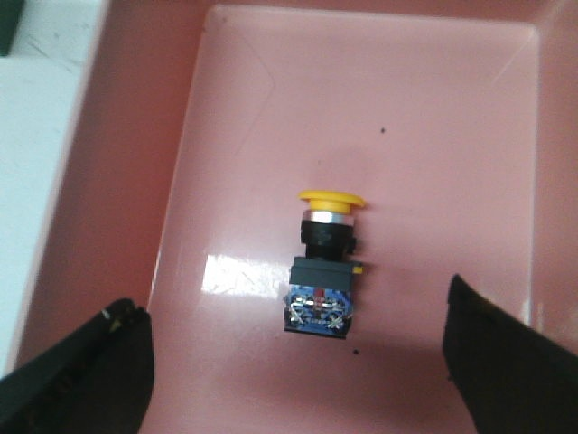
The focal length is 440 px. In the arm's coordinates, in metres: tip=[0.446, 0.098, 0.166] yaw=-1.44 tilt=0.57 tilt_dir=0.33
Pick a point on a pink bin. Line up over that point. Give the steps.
Pink bin: at (406, 118)
Where the gripper would land: (324, 312)
Gap right in the picture ≈ 0.053 m
Gap up in the picture ≈ 0.111 m
Picture right, in the arm's axes = (cos(yaw), sin(yaw)) = (cos(-1.44), sin(-1.44)) = (0.130, -0.991)
Picture up, in the arm's axes = (-sin(yaw), cos(yaw)) = (0.991, 0.130)
Move = gap right × picture right + gap up × picture up = 0.053 × (0.130, -0.991) + 0.111 × (0.991, 0.130) = (0.117, -0.038) m
Target = tip + move = (0.446, 0.098) + (0.117, -0.038) = (0.563, 0.060) m
Length of the move = √(0.117² + (-0.038)²) = 0.123 m
Lined up already (within 0.02 m)? 0.123 ≥ 0.02, so no
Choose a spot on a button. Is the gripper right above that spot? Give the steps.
Button: at (325, 272)
Where the gripper would land: (324, 312)
Gap right in the picture ≈ 0.001 m
Gap up in the picture ≈ 0.019 m
Picture right, in the arm's axes = (cos(yaw), sin(yaw)) = (cos(-1.44), sin(-1.44)) = (0.130, -0.991)
Picture up, in the arm's axes = (-sin(yaw), cos(yaw)) = (0.991, 0.130)
Move = gap right × picture right + gap up × picture up = 0.001 × (0.130, -0.991) + 0.019 × (0.991, 0.130) = (0.019, 0.001) m
Target = tip + move = (0.446, 0.098) + (0.019, 0.001) = (0.465, 0.099) m
Length of the move = √(0.019² + 0.001²) = 0.019 m
Lined up (within 0.02 m)? 0.019 < 0.02, so yes
